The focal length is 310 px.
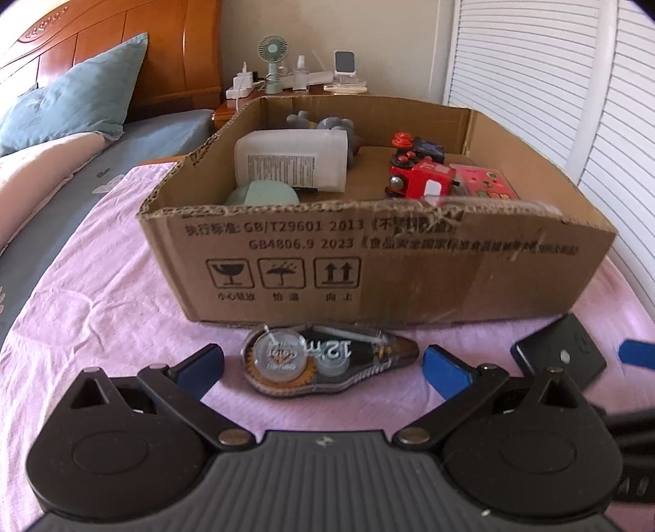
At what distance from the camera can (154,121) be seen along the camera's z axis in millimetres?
768

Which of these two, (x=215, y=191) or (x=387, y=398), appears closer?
(x=387, y=398)

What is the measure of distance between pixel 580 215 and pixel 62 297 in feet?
1.229

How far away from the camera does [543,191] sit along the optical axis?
18.3cm

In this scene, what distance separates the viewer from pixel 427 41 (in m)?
0.865

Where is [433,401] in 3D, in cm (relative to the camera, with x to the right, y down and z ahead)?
(5.3, 6.1, 13.3)

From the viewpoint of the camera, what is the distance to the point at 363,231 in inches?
4.57

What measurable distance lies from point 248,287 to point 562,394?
0.441 feet

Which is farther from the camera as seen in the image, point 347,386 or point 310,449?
point 347,386

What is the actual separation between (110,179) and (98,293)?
18.82 inches

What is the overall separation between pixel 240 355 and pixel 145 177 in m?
0.283

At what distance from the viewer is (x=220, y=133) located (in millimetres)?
197

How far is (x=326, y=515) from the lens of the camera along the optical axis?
1.54 inches

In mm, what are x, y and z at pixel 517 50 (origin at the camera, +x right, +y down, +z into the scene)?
(499, -583, 503)

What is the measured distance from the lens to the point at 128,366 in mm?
141

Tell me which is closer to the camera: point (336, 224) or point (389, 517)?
point (389, 517)

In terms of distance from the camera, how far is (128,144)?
0.628 m

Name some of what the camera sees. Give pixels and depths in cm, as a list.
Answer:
- cardboard box [408,262]: 12.8 cm
- white bottle [290,162]: 20.5 cm
- red toy train [421,177]: 19.7 cm
- grey plush [323,122]: 25.9 cm
- fan [273,60]: 78.6 cm
- pink card box [487,187]: 22.2 cm
